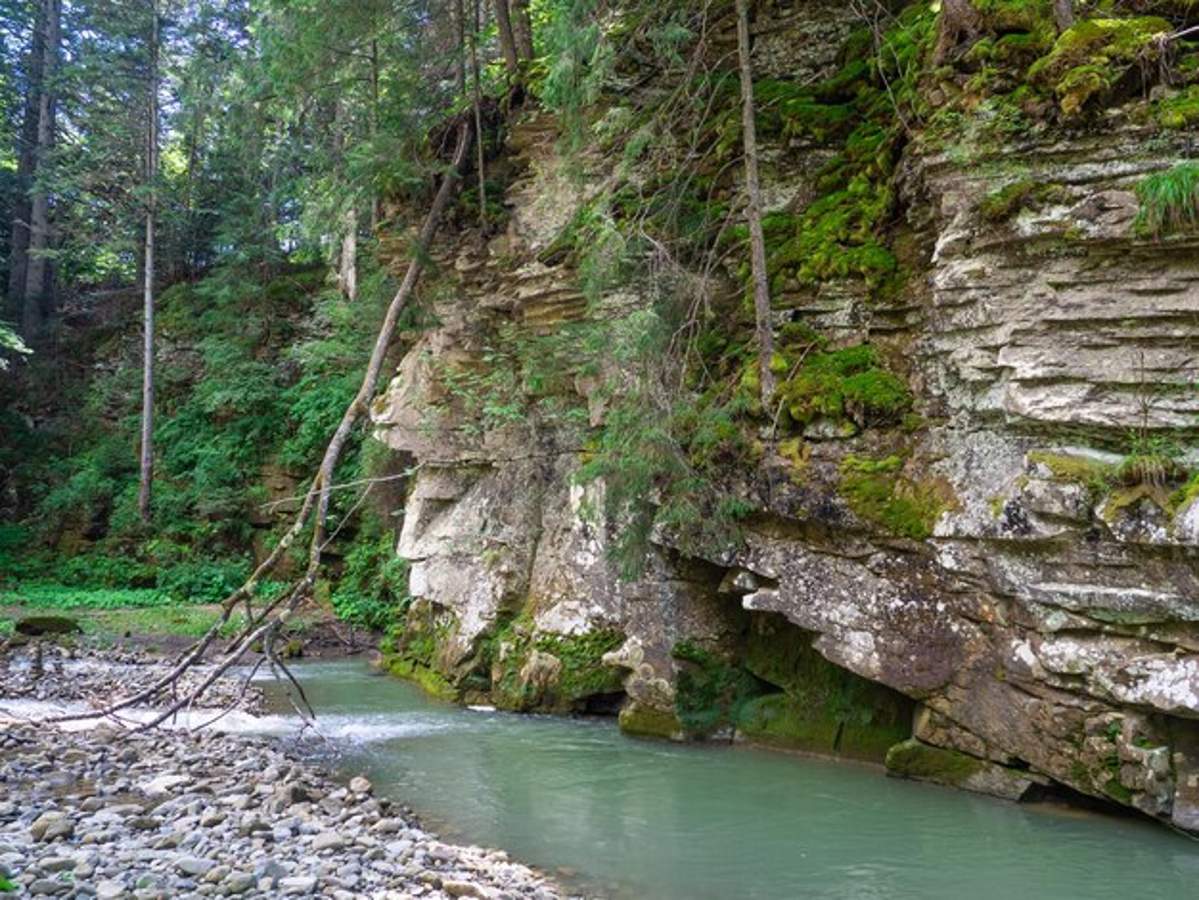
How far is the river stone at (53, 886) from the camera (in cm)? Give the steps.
Edges: (27, 887), (74, 888)
Physical size ≈ 23.6 cm
Size in pixels = √((74 − 27)² + (888 − 887)²) = 47 px
Focal length ≈ 870 px
Depth = focal length × physical size / size in pixels = 870 × 23.6 / 47 = 436.9 cm
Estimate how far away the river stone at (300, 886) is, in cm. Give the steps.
Edges: (278, 884), (317, 884)
Physical size ≈ 21.6 cm
Size in pixels = 317 − 278 = 39 px
Depth = focal length × physical size / size in pixels = 870 × 21.6 / 39 = 481.8 cm
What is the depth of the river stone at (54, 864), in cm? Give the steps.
Edges: (38, 865), (75, 863)
Physical size ≈ 20.3 cm
Size in pixels = √((75 − 38)² + (865 − 863)²) = 37 px
Depth = focal length × physical size / size in pixels = 870 × 20.3 / 37 = 477.3 cm
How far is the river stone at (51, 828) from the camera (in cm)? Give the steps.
Edges: (30, 827), (73, 827)
Physical size ≈ 27.7 cm
Size in pixels = 73 − 30 = 43 px
Depth = focal length × physical size / size in pixels = 870 × 27.7 / 43 = 560.4 cm
